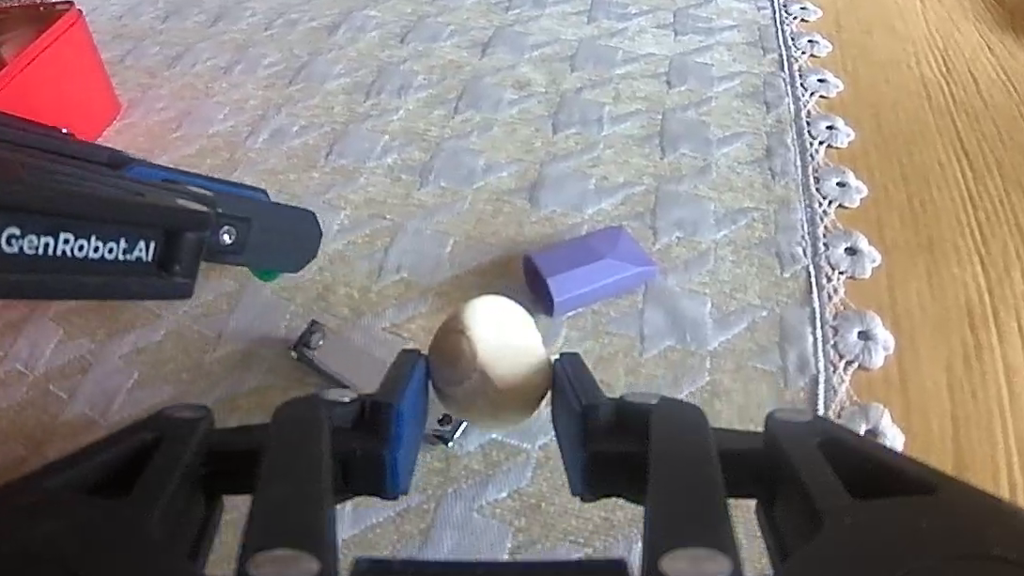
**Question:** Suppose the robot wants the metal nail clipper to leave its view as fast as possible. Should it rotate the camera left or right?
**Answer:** Right.

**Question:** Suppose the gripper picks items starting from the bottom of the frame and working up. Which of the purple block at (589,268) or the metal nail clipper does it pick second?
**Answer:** The purple block.

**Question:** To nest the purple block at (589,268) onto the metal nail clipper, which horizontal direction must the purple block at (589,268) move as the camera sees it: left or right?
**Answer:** Left.

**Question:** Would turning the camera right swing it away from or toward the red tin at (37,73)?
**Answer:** Away from.

